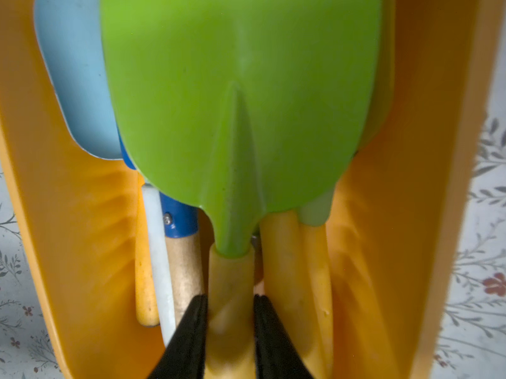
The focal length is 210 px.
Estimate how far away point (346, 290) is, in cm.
11.9
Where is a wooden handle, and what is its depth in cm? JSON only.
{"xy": [186, 277], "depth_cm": 10.7}
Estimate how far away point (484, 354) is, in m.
0.134
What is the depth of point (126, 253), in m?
0.150
